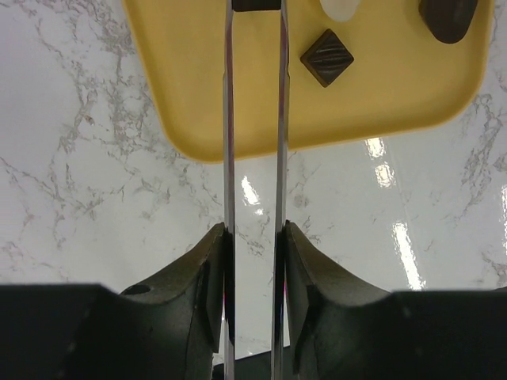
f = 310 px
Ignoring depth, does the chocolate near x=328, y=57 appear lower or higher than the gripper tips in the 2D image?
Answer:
Higher.
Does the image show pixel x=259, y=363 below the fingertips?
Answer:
Yes.
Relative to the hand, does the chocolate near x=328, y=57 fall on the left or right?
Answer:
right
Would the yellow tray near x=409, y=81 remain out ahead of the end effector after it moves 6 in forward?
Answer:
No.
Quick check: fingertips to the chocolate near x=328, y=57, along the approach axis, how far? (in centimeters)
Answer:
11.2
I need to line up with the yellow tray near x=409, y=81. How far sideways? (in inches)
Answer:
right by 4.2
